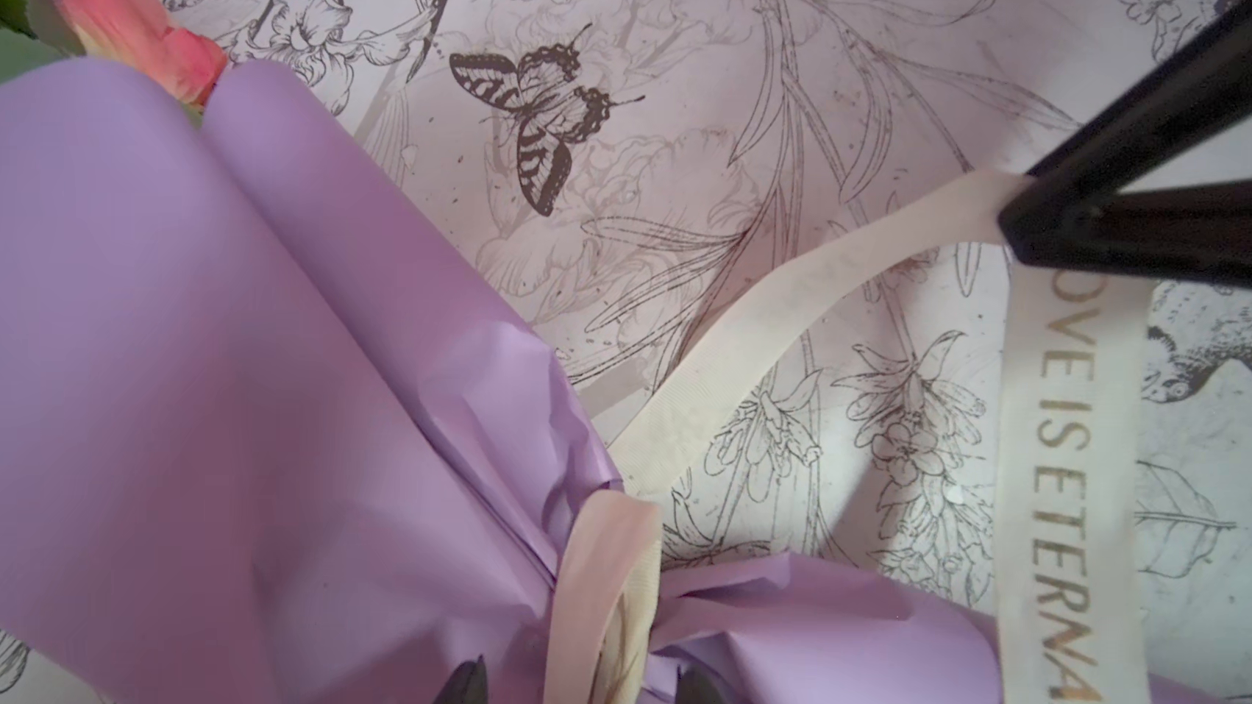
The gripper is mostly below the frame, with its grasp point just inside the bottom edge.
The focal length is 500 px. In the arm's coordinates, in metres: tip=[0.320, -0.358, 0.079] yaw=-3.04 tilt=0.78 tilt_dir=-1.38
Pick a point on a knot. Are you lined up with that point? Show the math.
Knot: pixel (610, 530)
Going straight down, the gripper lands at: (579, 685)
Error right in the image: about 0.007 m
Error up in the image: about 0.030 m
Image right, in the arm's axes = (cos(yaw), sin(yaw)) = (cos(-3.04), sin(-3.04)) = (-0.995, -0.101)
Image up, in the arm's axes = (-sin(yaw), cos(yaw)) = (0.101, -0.995)
Move = error right * image right + error up * image up = 0.007 * (-0.995, -0.101) + 0.030 * (0.101, -0.995) = (-0.004, -0.031) m
Target = tip + move = (0.320, -0.358) + (-0.004, -0.031) = (0.316, -0.389) m
Length of the move = sqrt((-0.004)^2 + (-0.031)^2) = 0.031 m
Lined up (within 0.02 m)? 0.031 >= 0.02, so no
